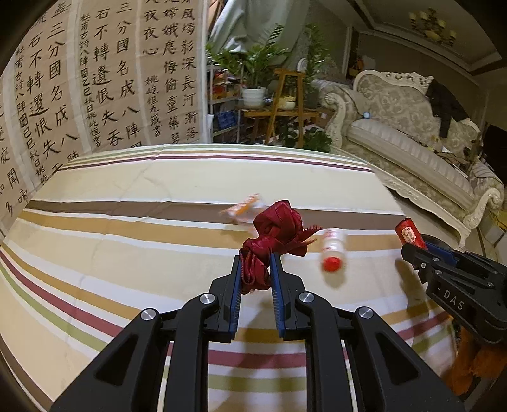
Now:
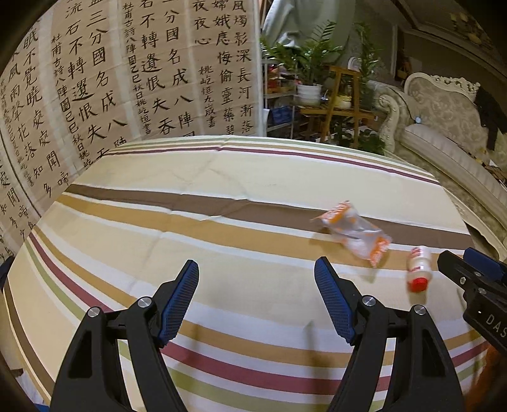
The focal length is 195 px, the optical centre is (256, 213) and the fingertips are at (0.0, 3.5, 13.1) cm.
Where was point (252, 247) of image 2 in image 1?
[173, 240]
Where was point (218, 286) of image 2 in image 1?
[145, 275]
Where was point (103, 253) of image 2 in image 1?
[60, 258]
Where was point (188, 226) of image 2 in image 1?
[123, 228]
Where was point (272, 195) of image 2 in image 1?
[193, 195]
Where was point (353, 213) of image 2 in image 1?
[261, 204]
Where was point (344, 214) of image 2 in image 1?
[251, 205]
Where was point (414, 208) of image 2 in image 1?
[338, 195]
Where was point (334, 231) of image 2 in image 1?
[240, 221]
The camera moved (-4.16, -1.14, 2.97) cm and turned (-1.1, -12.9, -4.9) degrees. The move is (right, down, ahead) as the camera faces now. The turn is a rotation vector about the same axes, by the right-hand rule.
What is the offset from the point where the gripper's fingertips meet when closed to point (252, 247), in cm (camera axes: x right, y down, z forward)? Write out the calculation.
Same point in image 1: (173, 240)
Lens distortion: too large to triangulate
Depth ≈ 17.2 cm
Right of the camera = (x − centre x) × depth / focal length = (252 − 256) × 17.2 / 195 = -0.4 cm
Down from the camera = (y − centre y) × depth / focal length = (247 − 213) × 17.2 / 195 = 3.0 cm
From the fingertips = (right, down, depth) − fingertips = (-0.4, 3.0, 17.2) − (0.0, 3.5, 13.1) = (-0.4, -0.5, 4.1) cm
Would closing now pinch that exact spot? no
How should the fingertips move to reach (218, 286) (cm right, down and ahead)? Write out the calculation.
Same point in image 1: (145, 275)
Lens distortion: too large to triangulate
Depth ≈ 14.5 cm
Right of the camera ≈ -3.0 cm
Down from the camera ≈ 5.8 cm
From the fingertips = (right, down, depth) − fingertips = (-3.0, 5.8, 14.5) − (0.0, 3.5, 13.1) = (-3.0, 2.3, 1.4) cm
Would closing now pinch that exact spot? no
